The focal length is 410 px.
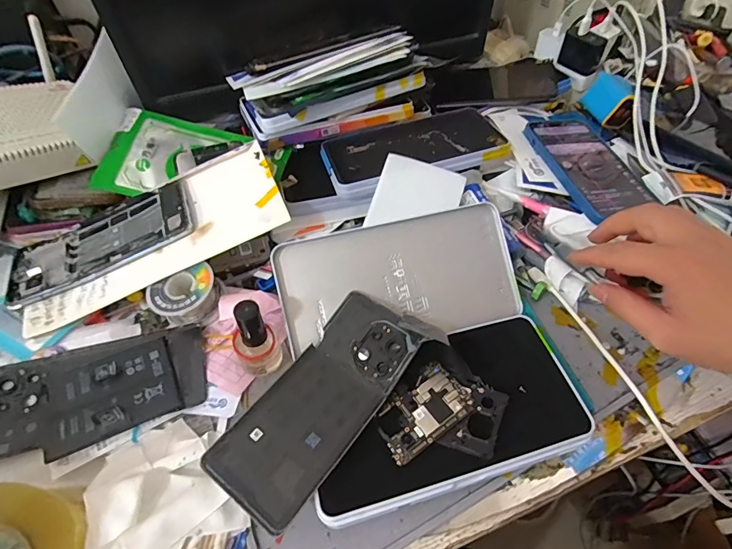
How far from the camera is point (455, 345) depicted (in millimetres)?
315

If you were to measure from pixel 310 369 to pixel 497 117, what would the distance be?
0.376m

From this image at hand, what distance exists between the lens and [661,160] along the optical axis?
425mm

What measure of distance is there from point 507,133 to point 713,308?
296 mm

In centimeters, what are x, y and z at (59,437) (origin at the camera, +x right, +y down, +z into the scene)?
(-20.9, 11.2, 29.8)

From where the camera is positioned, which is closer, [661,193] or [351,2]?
[661,193]

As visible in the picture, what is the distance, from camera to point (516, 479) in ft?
0.904

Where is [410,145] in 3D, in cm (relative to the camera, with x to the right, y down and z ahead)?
(5.1, -14.3, 45.5)

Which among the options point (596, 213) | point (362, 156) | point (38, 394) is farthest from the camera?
point (362, 156)

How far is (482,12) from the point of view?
1.714 feet

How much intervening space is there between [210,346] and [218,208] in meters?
0.126

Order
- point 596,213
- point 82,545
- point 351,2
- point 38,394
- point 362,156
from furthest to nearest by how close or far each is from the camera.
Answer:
point 351,2 > point 362,156 > point 596,213 > point 38,394 > point 82,545

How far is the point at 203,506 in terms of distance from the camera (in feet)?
0.864

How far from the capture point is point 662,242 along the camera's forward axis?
272mm

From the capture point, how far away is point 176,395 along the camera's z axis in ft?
1.052

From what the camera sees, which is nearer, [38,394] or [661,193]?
[38,394]

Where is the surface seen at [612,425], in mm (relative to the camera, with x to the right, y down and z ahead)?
(183, 112, 292)

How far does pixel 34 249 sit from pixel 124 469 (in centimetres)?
25.2

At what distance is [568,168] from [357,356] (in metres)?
0.296

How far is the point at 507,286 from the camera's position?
1.128 ft

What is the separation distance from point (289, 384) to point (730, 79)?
689 millimetres

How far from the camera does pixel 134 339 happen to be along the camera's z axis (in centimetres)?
35.0

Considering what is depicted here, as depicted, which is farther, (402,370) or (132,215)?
(132,215)
